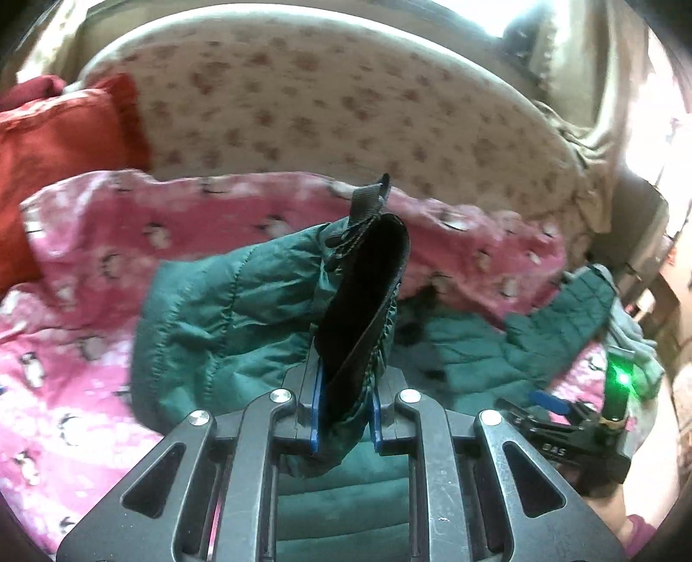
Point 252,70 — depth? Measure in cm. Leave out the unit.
29.6
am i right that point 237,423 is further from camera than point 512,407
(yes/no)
No.
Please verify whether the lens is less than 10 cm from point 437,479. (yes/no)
Yes.
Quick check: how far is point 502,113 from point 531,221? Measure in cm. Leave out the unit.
27.8
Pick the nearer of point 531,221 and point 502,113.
point 502,113
